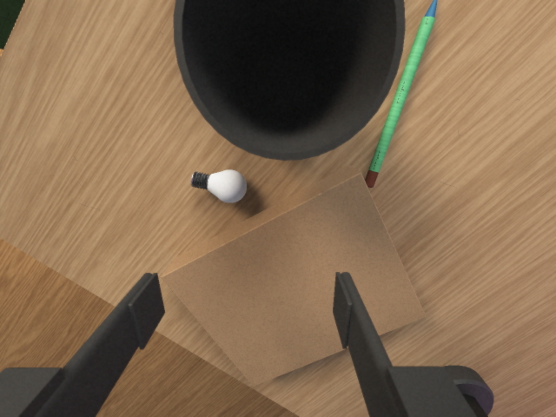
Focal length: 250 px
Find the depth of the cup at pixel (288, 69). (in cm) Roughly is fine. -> 19 centimetres
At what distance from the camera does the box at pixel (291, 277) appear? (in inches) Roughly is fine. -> 8 inches
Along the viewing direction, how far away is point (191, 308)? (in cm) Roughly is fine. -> 23 centimetres
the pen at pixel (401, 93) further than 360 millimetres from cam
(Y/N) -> N
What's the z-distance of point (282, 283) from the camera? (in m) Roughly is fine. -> 0.22 metres
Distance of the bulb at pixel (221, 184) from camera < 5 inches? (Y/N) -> N
